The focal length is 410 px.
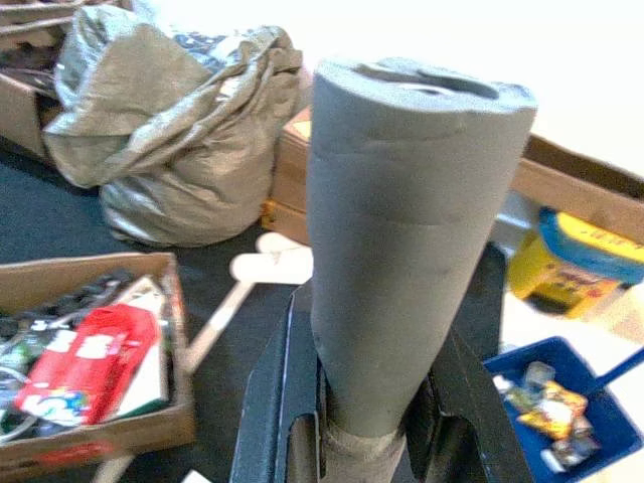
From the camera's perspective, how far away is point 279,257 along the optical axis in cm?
107.6

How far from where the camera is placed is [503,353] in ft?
3.261

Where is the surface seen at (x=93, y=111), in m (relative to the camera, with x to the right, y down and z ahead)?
(-0.407, -0.227, 0.728)

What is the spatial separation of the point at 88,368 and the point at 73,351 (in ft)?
0.156

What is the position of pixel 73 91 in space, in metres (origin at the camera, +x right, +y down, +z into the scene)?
(-0.524, -0.312, 0.864)

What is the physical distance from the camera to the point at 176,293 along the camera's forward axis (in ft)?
2.498

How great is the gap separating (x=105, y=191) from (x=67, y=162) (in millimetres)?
209

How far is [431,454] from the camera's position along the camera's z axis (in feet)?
0.232

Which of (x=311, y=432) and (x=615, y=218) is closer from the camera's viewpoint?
(x=311, y=432)

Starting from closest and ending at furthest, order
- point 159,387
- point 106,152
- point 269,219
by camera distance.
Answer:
point 159,387, point 106,152, point 269,219

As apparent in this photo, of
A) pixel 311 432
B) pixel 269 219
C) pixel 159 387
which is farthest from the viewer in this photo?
pixel 269 219

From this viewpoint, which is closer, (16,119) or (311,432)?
(311,432)

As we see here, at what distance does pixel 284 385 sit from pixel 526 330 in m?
1.145

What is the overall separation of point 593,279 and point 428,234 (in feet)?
3.716

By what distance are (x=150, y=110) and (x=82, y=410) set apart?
0.547 meters

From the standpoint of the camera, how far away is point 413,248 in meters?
0.062

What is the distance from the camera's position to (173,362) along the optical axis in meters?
0.677

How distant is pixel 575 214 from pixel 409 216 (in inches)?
41.32

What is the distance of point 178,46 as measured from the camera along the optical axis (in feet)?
2.898

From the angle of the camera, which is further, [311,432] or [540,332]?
[540,332]

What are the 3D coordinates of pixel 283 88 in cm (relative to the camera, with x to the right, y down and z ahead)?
(-9.5, -37.4, 102.1)

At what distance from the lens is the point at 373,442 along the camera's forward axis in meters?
0.076

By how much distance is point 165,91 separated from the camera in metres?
0.835
